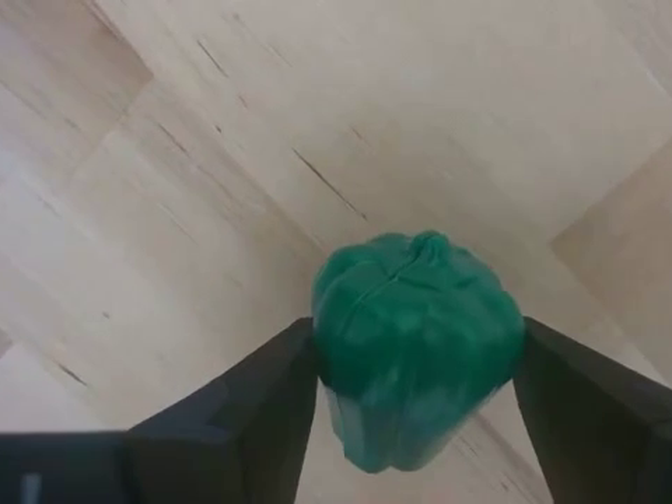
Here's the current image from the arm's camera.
What left/right and up/down correction puts the green toy pepper dead ahead of the jaws? left 0.1 inches, up 0.6 inches
What's the depth to the green toy pepper? 3.3 inches
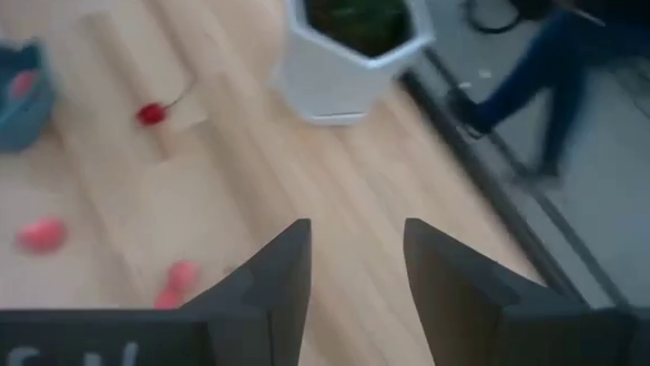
What left/right and up/down correction puts the white hexagonal pot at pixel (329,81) dead ahead of the jaws? left 0.4 inches, up 0.5 inches
What's the depth to the white hexagonal pot? 13.5 inches
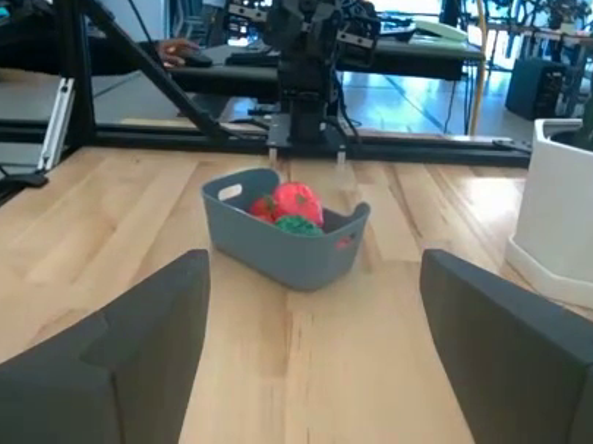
What's the depth to the red fruit at pixel (296,200)? 17.6 inches
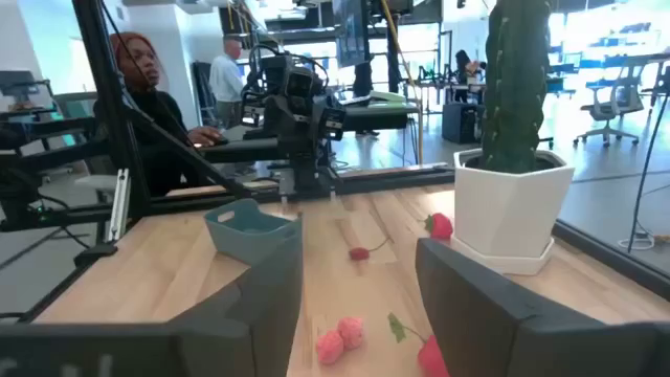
What's the depth to the white hexagonal pot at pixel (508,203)? 15.5 inches
